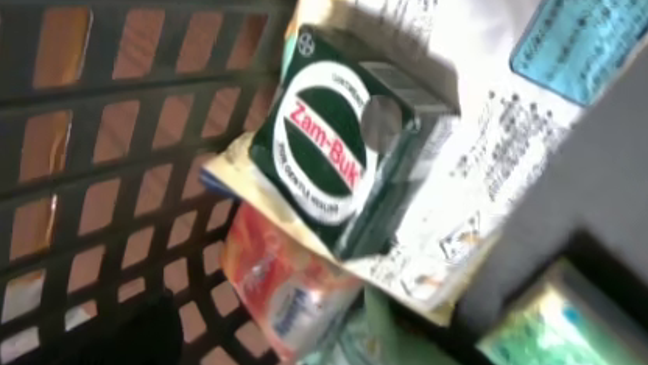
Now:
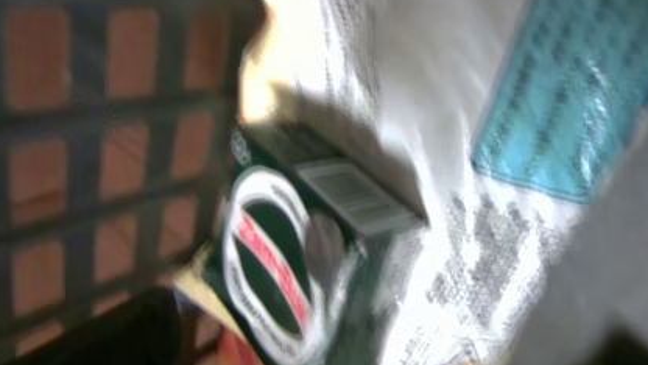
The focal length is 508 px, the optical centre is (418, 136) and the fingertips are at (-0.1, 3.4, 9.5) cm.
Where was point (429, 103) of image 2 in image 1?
[484, 16]
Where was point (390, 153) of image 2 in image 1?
[434, 57]
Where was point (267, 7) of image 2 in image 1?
out of view
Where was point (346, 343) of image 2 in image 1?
[386, 202]
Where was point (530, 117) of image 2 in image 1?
[558, 35]
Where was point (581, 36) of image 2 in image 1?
out of view
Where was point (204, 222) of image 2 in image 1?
[239, 114]
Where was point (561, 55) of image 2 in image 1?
out of view
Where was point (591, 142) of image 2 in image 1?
[597, 60]
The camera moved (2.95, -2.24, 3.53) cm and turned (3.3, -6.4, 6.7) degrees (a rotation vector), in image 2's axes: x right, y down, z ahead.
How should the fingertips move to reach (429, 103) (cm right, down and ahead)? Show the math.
Match in image 1: (484, 16)
Lens distortion: small
With the camera's turn undone = (484, 16) rotated by (-3.3, 6.4, -6.7) degrees = (528, 34)
Parallax in x = 528 - 429 = 99 px
Pixels from centre = 528 - 418 = 110 px
Depth = (focal length × move right - pixels from centre × move ahead) / parallax = (508 × 2.95 - 110 × 3.53) / 99 = (1498.6 - 388.3) / 99 = 1110.3 / 99 = 11.2 cm
Right of the camera = (x - centre x) × depth / focal length = (429 - 418) × 11.2 / 508 = 0.2 cm
Down from the camera = (y - centre y) × depth / focal length = (103 - 136) × 11.2 / 508 = -0.7 cm
From the fingertips = (right, down, depth) - fingertips = (0.2, -0.7, 11.2) - (-0.1, 3.4, 9.5) = (0.3, -4.1, 1.7) cm
Would closing now pinch that exact spot? no
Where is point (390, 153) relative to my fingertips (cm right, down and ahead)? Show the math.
Match in image 1: (434, 57)
Lens distortion: small
With the camera's turn undone = (434, 57) rotated by (-3.3, 6.4, -6.7) degrees = (483, 81)
Parallax in x = 483 - 390 = 93 px
Pixels from centre = 483 - 418 = 65 px
Depth = (focal length × move right - pixels from centre × move ahead) / parallax = (508 × 2.95 - 65 × 3.53) / 93 = (1498.6 - 229.45) / 93 = 1269.15 / 93 = 13.6 cm
Right of the camera = (x - centre x) × depth / focal length = (390 - 418) × 13.6 / 508 = -0.7 cm
Down from the camera = (y - centre y) × depth / focal length = (153 - 136) × 13.6 / 508 = 0.5 cm
From the fingertips = (right, down, depth) - fingertips = (-0.7, 0.5, 13.6) - (-0.1, 3.4, 9.5) = (-0.6, -2.9, 4.1) cm
Would closing now pinch that exact spot? no
